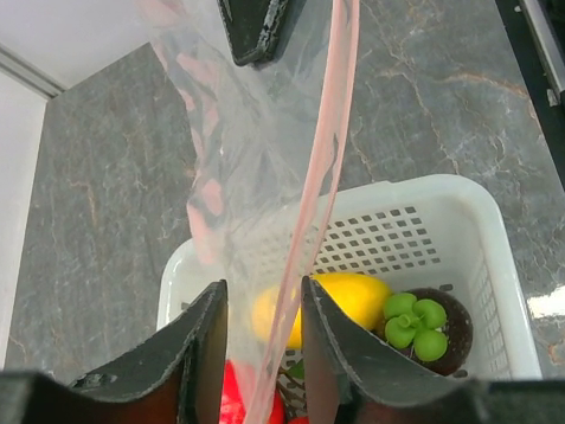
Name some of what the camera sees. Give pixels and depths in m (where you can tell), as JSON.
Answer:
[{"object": "zip-top bag", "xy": [238, 149]}, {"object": "white basket", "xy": [499, 244], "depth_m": 0.268}, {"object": "pink zipper", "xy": [323, 174]}]

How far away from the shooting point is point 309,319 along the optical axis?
118 mm

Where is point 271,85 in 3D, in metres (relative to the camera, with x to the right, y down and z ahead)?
(-0.004, -0.045, 0.169)

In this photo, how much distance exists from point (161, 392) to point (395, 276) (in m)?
0.341

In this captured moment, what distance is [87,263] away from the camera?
2.004 feet

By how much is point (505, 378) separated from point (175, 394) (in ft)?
0.825

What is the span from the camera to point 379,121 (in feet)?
1.524

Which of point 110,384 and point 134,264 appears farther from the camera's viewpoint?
point 134,264

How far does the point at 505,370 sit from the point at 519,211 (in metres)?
0.154

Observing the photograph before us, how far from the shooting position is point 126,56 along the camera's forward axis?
744 mm

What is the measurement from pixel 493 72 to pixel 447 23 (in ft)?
0.262

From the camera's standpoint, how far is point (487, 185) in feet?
1.280

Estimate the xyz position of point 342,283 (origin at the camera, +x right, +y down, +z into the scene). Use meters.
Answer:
(0.046, 0.056, 0.359)

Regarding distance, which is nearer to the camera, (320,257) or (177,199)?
(320,257)

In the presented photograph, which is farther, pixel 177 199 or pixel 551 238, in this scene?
pixel 177 199

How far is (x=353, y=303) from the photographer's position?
349mm

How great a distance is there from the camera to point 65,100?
2.602ft

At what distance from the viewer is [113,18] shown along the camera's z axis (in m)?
0.736
